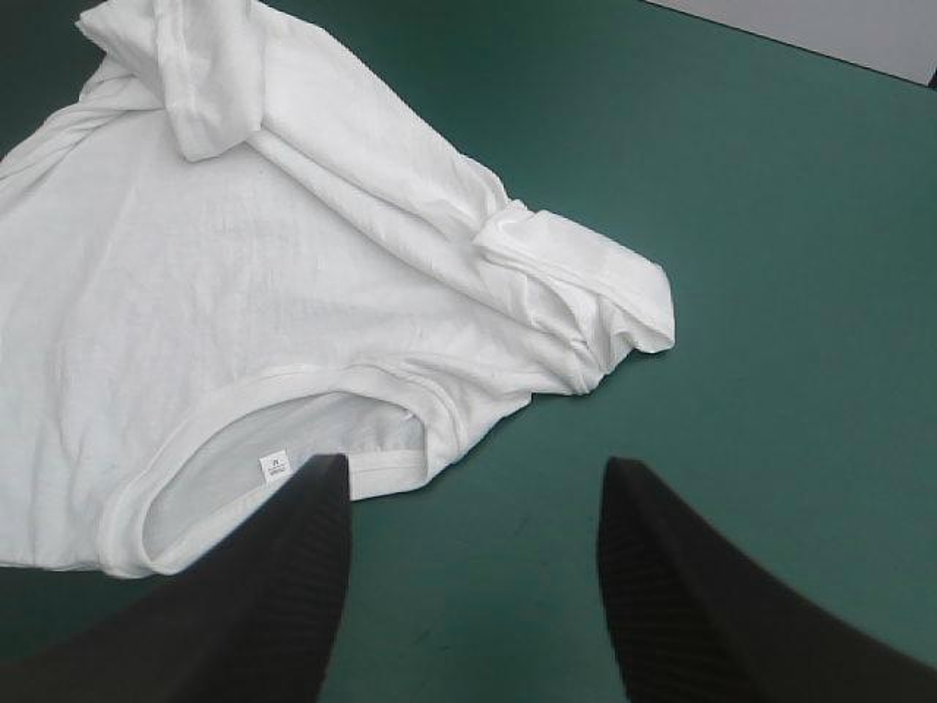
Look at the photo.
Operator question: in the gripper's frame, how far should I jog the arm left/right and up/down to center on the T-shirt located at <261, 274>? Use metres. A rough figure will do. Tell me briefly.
You'd move 0.14 metres left and 0.07 metres down.
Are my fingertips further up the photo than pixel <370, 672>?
Yes.
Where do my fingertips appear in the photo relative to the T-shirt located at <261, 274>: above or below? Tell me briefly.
In the photo, the fingertips are below the T-shirt located at <261, 274>.
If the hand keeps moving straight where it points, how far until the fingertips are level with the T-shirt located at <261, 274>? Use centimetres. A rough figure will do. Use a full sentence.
The fingertips would come level with the T-shirt located at <261, 274> after a forward move of 36 centimetres.
